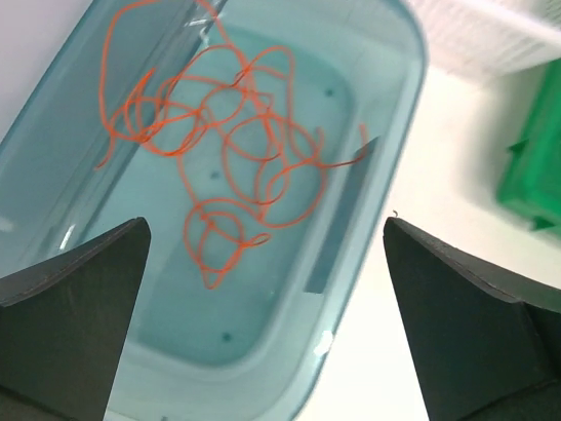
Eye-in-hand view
Carrying the white basket seen at (484,5) to the translucent teal plastic bin seen at (236,351) means a horizontal move to the left in the frame.
direction to move the green tray seen at (548,184) to reach the translucent teal plastic bin seen at (236,351), left or right: left
The vertical direction in the picture that takes the white basket seen at (484,5) to the translucent teal plastic bin seen at (236,351) is down.
The vertical direction in the picture that takes the white basket seen at (484,5) to the green tray seen at (548,184) is down.
